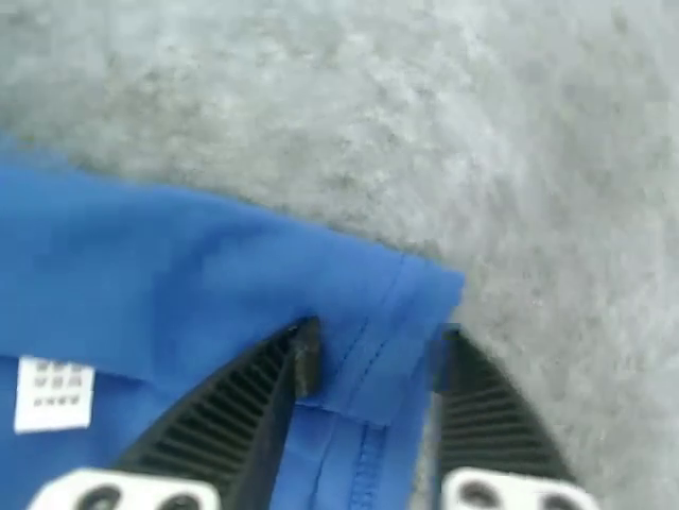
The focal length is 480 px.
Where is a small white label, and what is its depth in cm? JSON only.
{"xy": [52, 396], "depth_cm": 10.5}
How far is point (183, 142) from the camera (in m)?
0.11
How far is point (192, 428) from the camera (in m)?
0.09
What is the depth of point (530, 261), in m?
0.13
